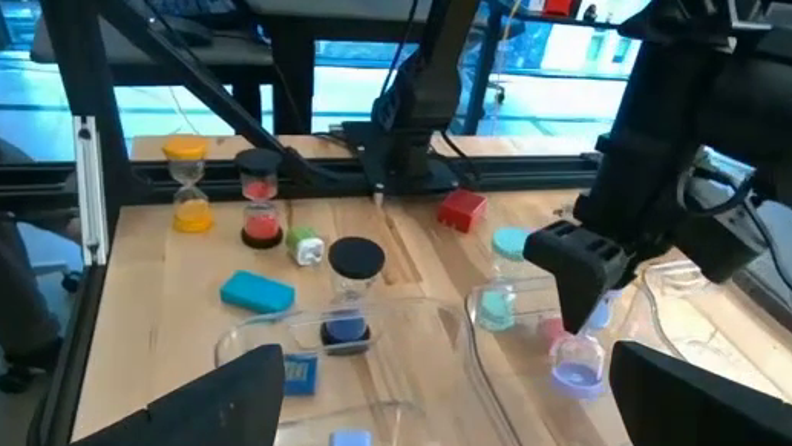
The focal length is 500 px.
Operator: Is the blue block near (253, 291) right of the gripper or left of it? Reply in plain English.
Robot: Measured against the claw, the blue block near (253, 291) lies left.
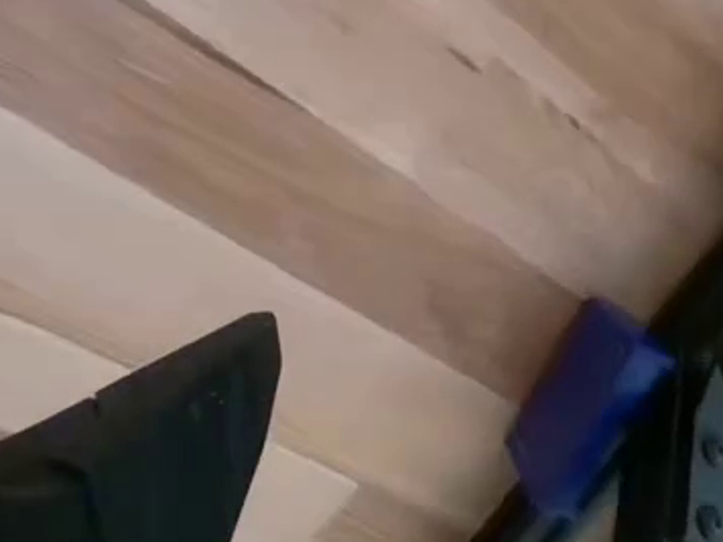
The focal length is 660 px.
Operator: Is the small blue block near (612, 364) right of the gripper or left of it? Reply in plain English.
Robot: Measured against the claw, the small blue block near (612, 364) lies right.
